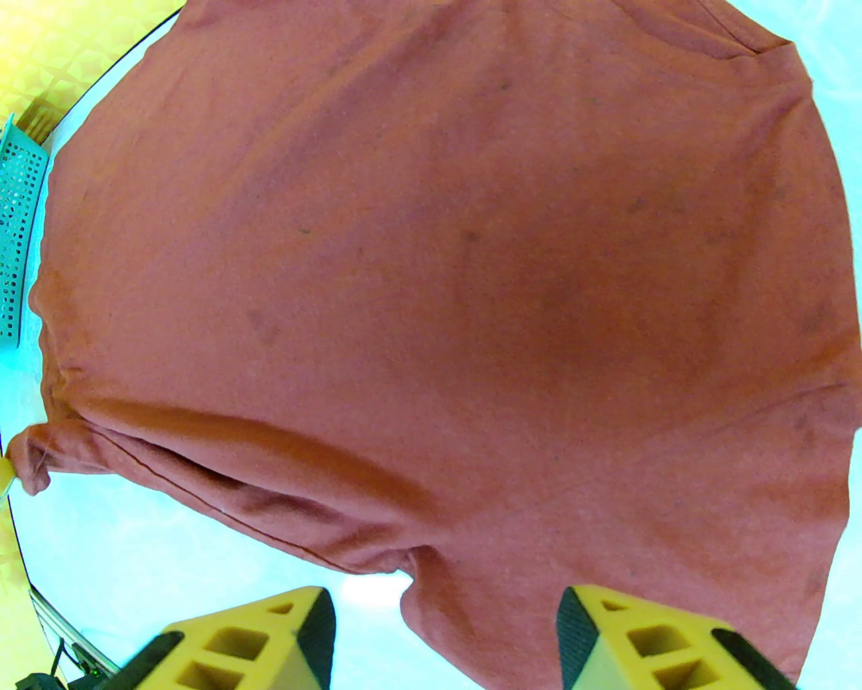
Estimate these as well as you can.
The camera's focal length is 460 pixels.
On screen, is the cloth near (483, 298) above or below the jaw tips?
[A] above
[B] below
A
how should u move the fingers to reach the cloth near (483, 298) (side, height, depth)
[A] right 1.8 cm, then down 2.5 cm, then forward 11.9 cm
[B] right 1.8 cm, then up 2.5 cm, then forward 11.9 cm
B
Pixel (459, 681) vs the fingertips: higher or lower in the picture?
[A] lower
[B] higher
A
